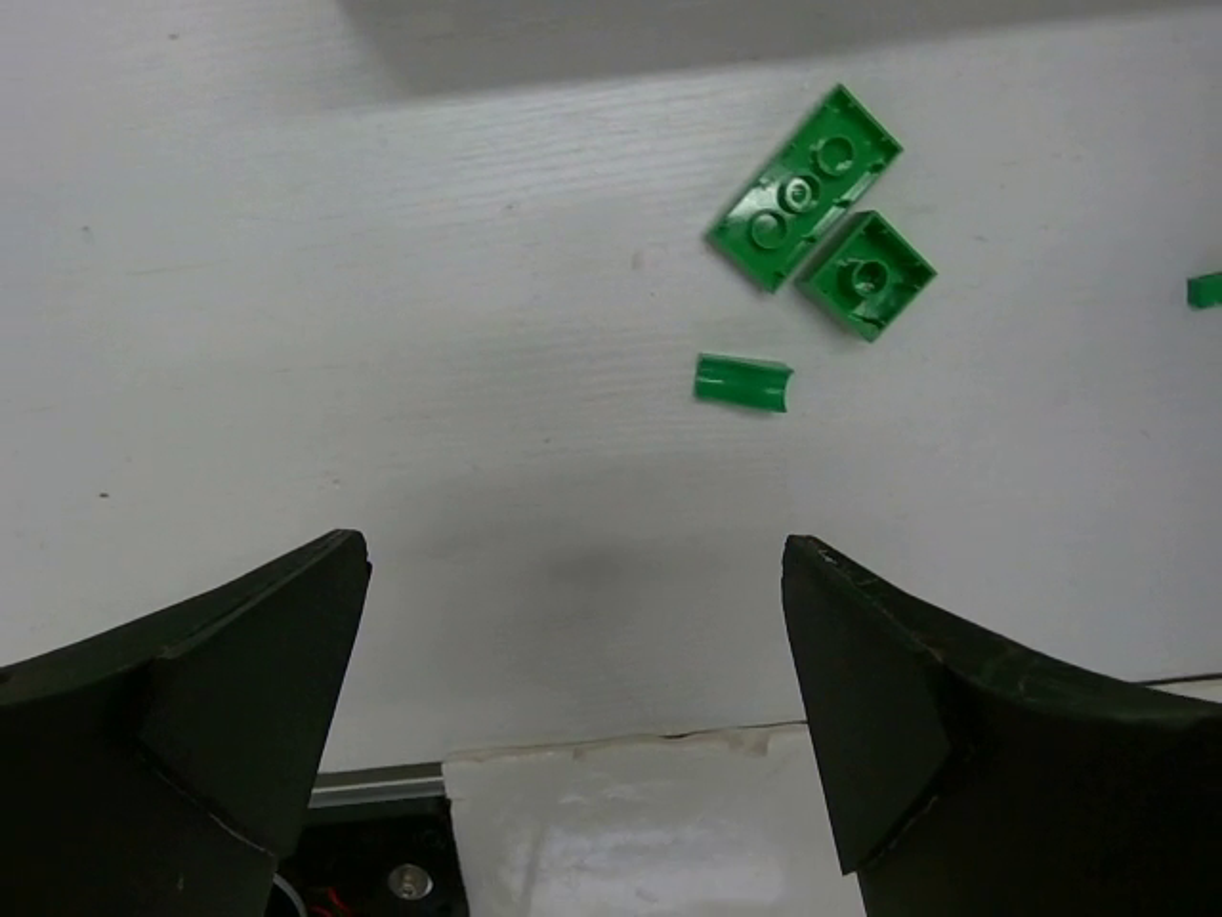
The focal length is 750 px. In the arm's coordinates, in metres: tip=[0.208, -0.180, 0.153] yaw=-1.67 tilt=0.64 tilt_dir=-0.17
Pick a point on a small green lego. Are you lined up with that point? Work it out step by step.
Small green lego: pixel (1203, 287)
Going straight down, the gripper lands at: (567, 416)
Error right in the picture ≈ 0.235 m
Error up in the picture ≈ 0.049 m
Picture right, in the arm's axes = (cos(yaw), sin(yaw)) = (cos(-1.67), sin(-1.67)) = (-0.099, -0.995)
Picture up, in the arm's axes = (-sin(yaw), cos(yaw)) = (0.995, -0.099)
Move = error right × picture right + error up × picture up = 0.235 × (-0.099, -0.995) + 0.049 × (0.995, -0.099) = (0.025, -0.239) m
Target = tip + move = (0.208, -0.180) + (0.025, -0.239) = (0.233, -0.419) m
Length of the move = √(0.025² + (-0.239)²) = 0.240 m
Lined up (within 0.02 m)? 0.240 ≥ 0.02, so no
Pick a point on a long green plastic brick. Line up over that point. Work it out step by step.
Long green plastic brick: pixel (825, 167)
Going straight down, the gripper lands at: (567, 416)
Error right in the picture ≈ 0.090 m
Error up in the picture ≈ 0.088 m
Picture right, in the arm's axes = (cos(yaw), sin(yaw)) = (cos(-1.67), sin(-1.67)) = (-0.099, -0.995)
Picture up, in the arm's axes = (-sin(yaw), cos(yaw)) = (0.995, -0.099)
Move = error right × picture right + error up × picture up = 0.090 × (-0.099, -0.995) + 0.088 × (0.995, -0.099) = (0.079, -0.098) m
Target = tip + move = (0.208, -0.180) + (0.079, -0.098) = (0.287, -0.278) m
Length of the move = √(0.079² + (-0.098)²) = 0.126 m
Lined up already (within 0.02 m)? 0.126 ≥ 0.02, so no
